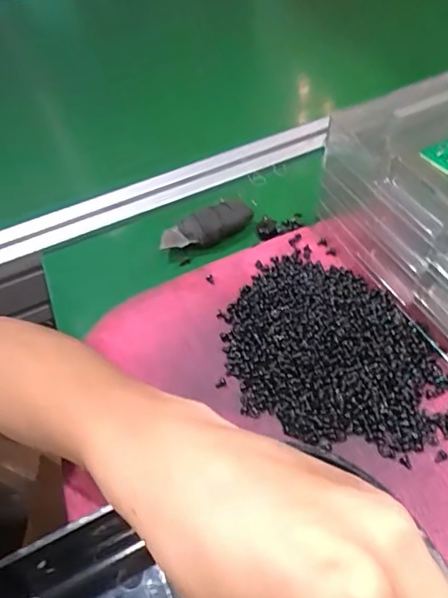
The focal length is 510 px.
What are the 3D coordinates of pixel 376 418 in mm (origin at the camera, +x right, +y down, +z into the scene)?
(82, 64, 274)

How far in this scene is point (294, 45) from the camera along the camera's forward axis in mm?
1191

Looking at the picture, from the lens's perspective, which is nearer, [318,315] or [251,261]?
[318,315]

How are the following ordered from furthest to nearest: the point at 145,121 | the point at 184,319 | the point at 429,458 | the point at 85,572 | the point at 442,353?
the point at 145,121 > the point at 184,319 > the point at 442,353 > the point at 429,458 > the point at 85,572

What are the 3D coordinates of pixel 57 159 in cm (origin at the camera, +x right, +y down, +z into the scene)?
(-43.2, -36.2, 131.7)

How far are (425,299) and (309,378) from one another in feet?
0.269

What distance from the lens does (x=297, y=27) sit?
115.1 cm

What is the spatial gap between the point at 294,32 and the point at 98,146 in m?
0.562

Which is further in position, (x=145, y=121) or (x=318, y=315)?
(x=145, y=121)

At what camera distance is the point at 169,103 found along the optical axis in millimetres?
1119

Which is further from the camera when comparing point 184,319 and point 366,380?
point 184,319

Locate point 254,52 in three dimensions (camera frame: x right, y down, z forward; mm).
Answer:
(69, -568, 1153)

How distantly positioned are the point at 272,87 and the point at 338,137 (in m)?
1.096

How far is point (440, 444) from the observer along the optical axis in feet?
0.877

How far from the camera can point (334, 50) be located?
1.264 m

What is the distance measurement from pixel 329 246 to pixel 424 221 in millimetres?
101

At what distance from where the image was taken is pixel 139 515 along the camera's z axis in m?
0.175

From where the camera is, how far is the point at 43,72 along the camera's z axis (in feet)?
3.006

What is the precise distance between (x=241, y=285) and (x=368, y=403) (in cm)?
11.6

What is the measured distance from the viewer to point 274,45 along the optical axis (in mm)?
1170

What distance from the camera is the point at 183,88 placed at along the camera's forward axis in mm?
1111

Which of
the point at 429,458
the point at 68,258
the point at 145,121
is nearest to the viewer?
the point at 429,458

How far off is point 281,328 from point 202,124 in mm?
1058
